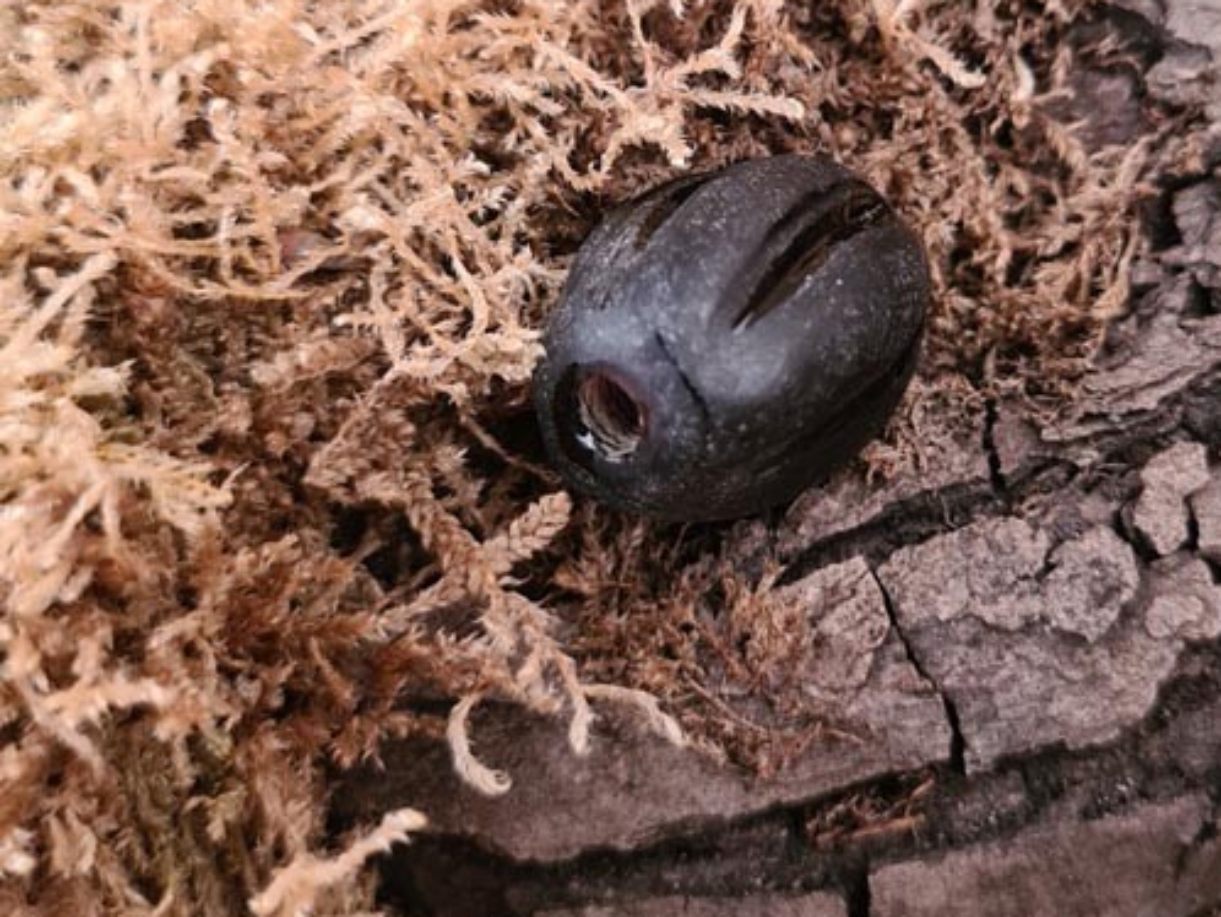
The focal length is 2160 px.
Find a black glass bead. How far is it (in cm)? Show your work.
Position in the image: (731, 339)
Opposite edges: (555, 462), (898, 221)
Apparent size = √((898 - 555)² + (462 - 221)²) = 419 px
Real size ≈ 1.7 cm
Distance from the camera = focal length · real size / apparent size = 2160 · 1.7 / 419 = 8.8 cm
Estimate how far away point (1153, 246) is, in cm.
9.4
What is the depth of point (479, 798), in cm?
8.8
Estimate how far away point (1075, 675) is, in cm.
8.7
